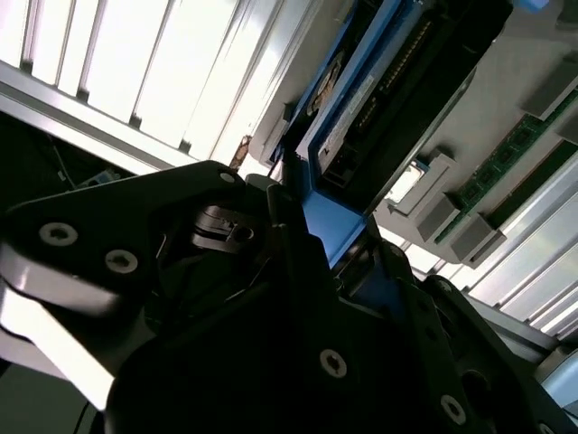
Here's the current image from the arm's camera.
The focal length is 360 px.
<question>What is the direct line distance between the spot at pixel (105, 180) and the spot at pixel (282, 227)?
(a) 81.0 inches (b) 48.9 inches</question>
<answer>b</answer>
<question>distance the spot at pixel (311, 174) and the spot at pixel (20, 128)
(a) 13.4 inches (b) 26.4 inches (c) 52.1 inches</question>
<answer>c</answer>
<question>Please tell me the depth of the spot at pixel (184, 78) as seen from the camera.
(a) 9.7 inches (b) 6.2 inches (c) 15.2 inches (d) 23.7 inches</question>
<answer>a</answer>
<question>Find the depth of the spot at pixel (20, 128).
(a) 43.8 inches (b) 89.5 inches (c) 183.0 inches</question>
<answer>a</answer>
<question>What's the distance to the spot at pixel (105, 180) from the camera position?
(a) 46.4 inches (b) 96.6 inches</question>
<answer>a</answer>
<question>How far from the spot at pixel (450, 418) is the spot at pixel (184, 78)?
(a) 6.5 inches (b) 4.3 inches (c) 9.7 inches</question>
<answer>c</answer>
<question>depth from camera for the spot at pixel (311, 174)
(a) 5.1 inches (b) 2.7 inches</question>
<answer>a</answer>
